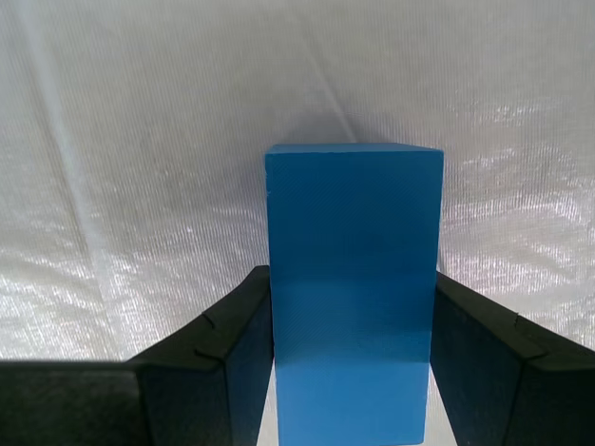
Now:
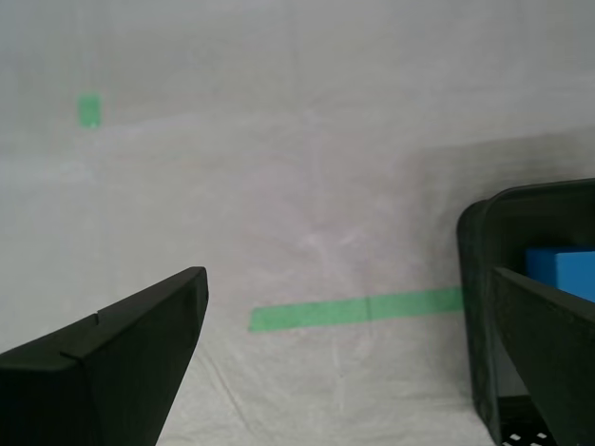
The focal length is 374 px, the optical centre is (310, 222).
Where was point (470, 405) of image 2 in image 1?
out of view
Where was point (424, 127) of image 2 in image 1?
out of view
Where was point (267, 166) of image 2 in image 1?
out of view
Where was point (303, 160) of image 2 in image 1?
out of view
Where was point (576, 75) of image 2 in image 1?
out of view
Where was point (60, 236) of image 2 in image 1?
out of view
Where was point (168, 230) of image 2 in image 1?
out of view
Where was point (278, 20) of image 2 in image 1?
out of view
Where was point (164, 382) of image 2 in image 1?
on the gripper
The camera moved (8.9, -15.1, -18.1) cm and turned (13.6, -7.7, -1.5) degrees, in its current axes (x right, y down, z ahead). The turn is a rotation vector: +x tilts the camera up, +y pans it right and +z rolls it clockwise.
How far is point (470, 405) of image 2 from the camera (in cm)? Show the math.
In image 1: out of view, so can't triangulate
Estimated depth: about 29.2 cm
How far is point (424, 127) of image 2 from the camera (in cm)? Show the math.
In image 1: out of view, so can't triangulate
Estimated depth: about 28.9 cm
